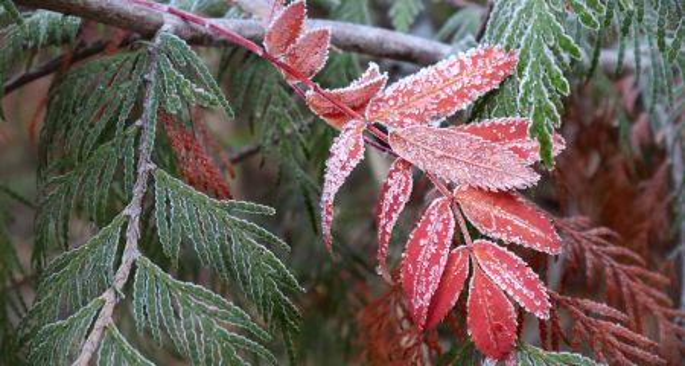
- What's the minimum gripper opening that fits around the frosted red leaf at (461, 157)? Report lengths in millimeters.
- The frosted red leaf at (461, 157) measures 15 mm across.
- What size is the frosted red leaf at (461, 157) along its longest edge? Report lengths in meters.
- At its longest, the frosted red leaf at (461, 157) measures roughly 0.045 m.
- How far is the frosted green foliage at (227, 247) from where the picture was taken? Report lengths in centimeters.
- In this image, the depth of the frosted green foliage at (227, 247) is roughly 41.4 cm.
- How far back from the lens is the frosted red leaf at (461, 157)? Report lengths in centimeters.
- The depth of the frosted red leaf at (461, 157) is 38.0 cm.
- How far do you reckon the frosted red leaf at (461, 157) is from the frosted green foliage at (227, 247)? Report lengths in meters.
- The actual distance between the frosted red leaf at (461, 157) and the frosted green foliage at (227, 247) is close to 0.084 m.
